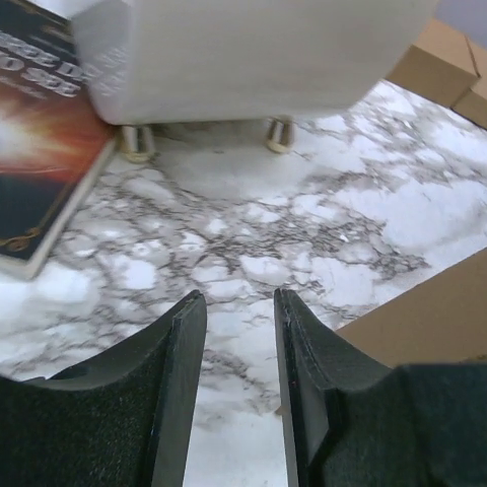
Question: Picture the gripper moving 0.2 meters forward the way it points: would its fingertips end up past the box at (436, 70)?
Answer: No

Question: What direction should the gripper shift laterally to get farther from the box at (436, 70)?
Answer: Left

